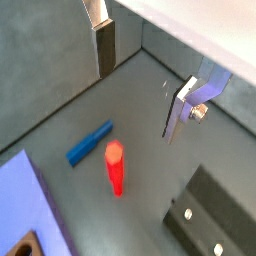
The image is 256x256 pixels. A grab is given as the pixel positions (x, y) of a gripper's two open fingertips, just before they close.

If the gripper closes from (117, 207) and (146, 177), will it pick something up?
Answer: No

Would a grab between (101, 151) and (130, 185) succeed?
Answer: Yes

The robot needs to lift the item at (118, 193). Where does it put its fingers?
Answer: [[99, 170], [131, 164]]

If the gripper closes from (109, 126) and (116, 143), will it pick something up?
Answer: No

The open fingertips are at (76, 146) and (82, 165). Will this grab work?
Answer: Yes

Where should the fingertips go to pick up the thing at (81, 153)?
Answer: [[90, 131], [96, 157]]

